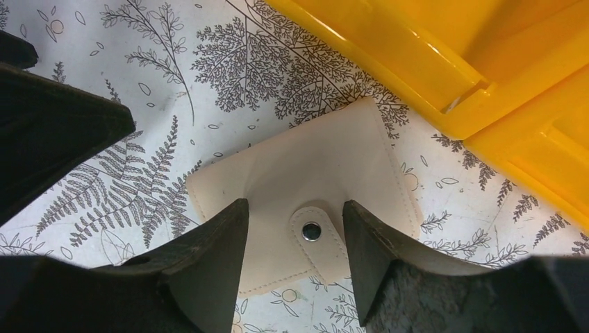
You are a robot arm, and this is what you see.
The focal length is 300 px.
What depth does the camera see the card holder located at (305, 173) at (metres)? Tell me briefly. Answer: Close to 0.149 m.
am i right that the spot at (556, 250) is further from camera than the spot at (424, 98) Answer: yep
Roughly how far is the spot at (424, 98) from the card holder located at (305, 173) in the actual scene (metres)? Tell me briefly. Answer: Just about 0.063 m.
Please determine how far apart the spot at (556, 250) and the spot at (488, 220) are. I need it in metres. Tell me briefly. Answer: Roughly 0.041 m.
